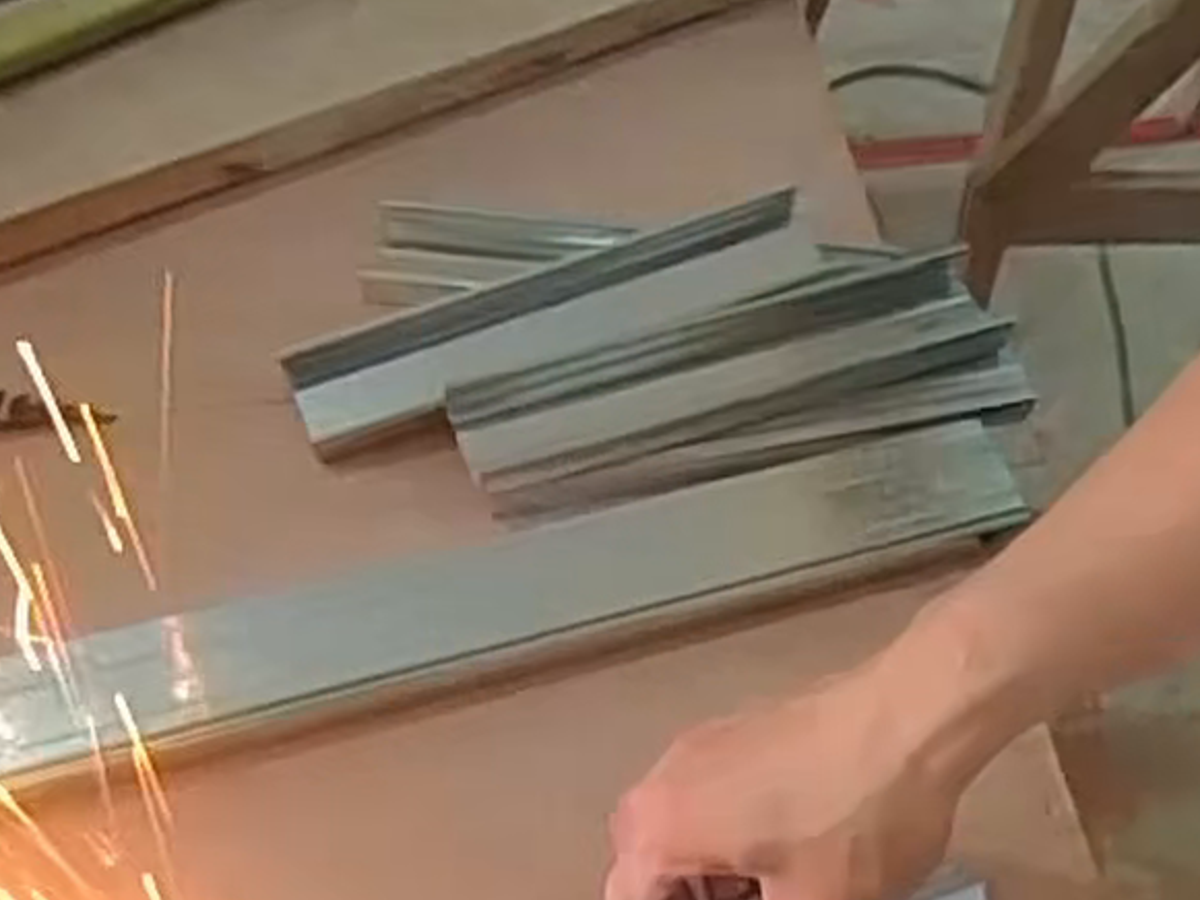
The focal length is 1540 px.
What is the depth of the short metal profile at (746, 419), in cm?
63.5
